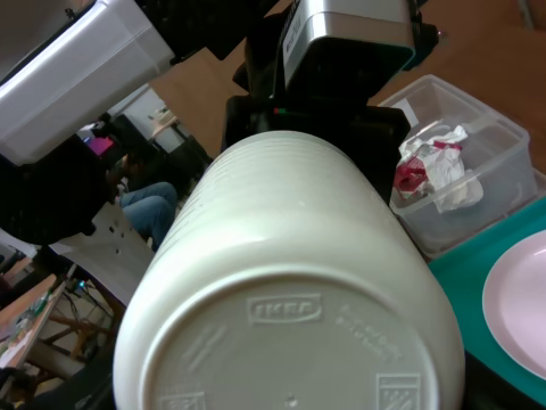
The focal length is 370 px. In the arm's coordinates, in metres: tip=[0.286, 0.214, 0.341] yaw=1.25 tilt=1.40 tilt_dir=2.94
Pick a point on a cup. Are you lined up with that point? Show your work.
Cup: at (289, 289)
Going straight down, the gripper lands at: (284, 339)
Gap right in the picture: about 0.017 m
Gap up in the picture: about -0.009 m (measured in the arm's xy plane; from this camera angle, the point appears above the landing spot)
Picture right, in the arm's axes = (cos(yaw), sin(yaw)) = (cos(1.25), sin(1.25)) = (0.315, 0.949)
Picture up, in the arm's axes = (-sin(yaw), cos(yaw)) = (-0.949, 0.315)
Move = gap right * picture right + gap up * picture up = 0.017 * (0.315, 0.949) + (-0.009) * (-0.949, 0.315) = (0.014, 0.013) m
New position = tip + move = (0.286, 0.214) + (0.014, 0.013) = (0.300, 0.227) m
Distance to move = sqrt(0.014^2 + 0.013^2) = 0.019 m
Lined up (within 0.02 m)? 0.019 < 0.02, so yes
